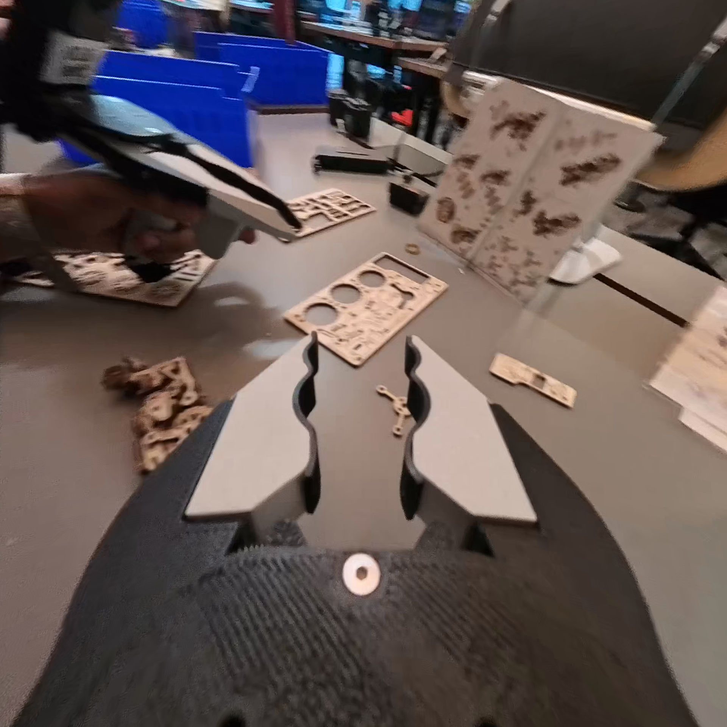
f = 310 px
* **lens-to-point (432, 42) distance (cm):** 206
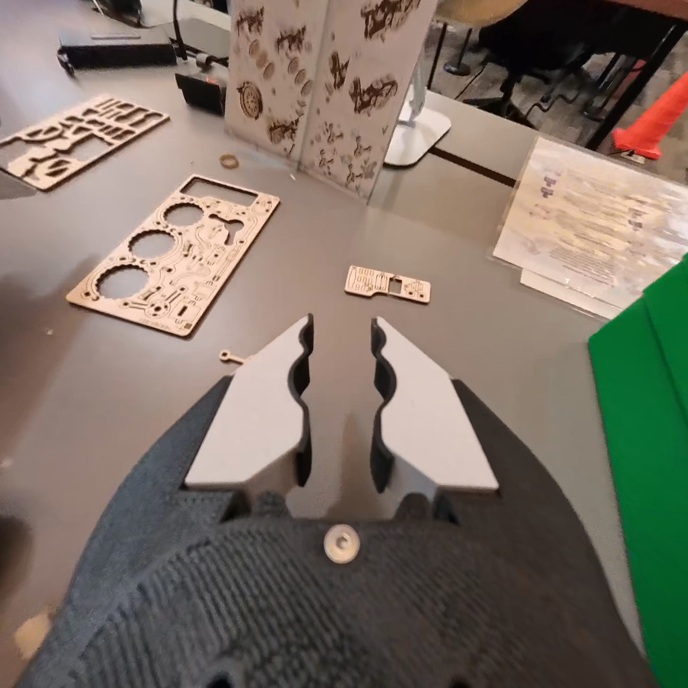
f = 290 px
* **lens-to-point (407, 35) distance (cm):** 22
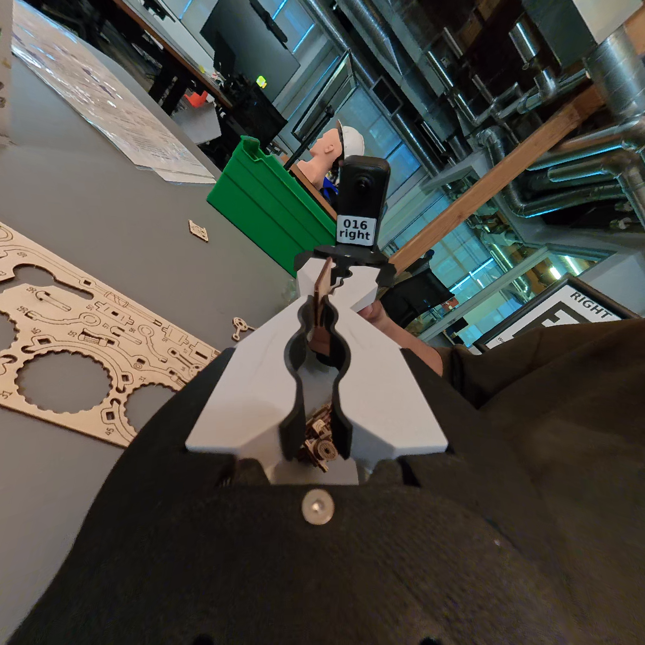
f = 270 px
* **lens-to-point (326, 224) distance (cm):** 62
